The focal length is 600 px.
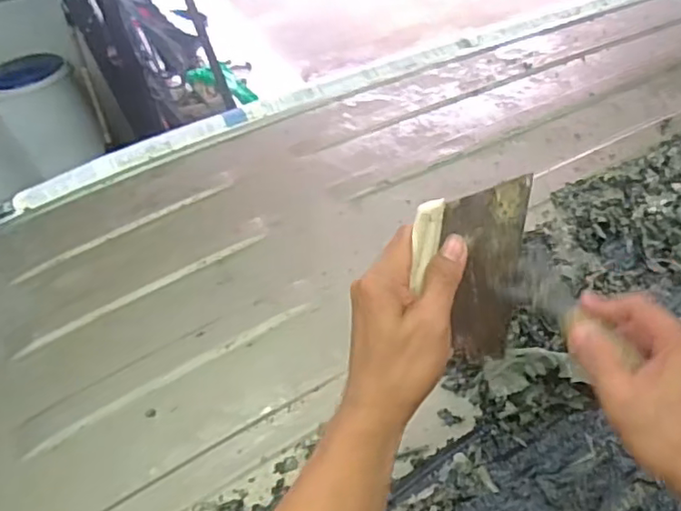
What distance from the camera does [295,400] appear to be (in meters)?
0.60

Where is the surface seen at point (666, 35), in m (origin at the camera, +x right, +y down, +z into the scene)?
(0.590, -0.404, 1.018)

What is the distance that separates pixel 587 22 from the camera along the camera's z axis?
3.811ft

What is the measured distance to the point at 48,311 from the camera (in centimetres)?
80.2

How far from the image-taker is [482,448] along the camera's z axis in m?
0.51

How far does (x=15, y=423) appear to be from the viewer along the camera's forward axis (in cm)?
67.0

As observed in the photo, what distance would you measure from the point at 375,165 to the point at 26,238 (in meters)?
0.50

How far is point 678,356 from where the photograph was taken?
33.0cm

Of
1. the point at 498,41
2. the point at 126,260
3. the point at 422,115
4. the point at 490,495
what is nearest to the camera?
the point at 490,495

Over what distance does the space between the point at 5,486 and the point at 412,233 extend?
470mm

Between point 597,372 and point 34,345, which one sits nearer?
point 597,372

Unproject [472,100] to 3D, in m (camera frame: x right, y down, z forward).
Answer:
(0.216, -0.249, 0.960)

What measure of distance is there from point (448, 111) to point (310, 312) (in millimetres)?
441

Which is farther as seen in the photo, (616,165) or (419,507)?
(616,165)

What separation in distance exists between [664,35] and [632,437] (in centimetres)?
95.5

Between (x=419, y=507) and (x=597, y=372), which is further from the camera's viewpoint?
(x=419, y=507)

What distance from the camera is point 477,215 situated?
403 millimetres

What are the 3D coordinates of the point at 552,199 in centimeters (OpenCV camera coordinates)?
(27.0, -7.2, 73.4)

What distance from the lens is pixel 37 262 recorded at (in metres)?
0.89

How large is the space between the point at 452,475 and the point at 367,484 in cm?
17.9

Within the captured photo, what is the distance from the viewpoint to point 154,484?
579mm

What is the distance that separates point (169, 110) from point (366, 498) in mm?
2277

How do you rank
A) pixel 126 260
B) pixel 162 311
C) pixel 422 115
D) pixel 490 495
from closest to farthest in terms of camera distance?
pixel 490 495, pixel 162 311, pixel 126 260, pixel 422 115
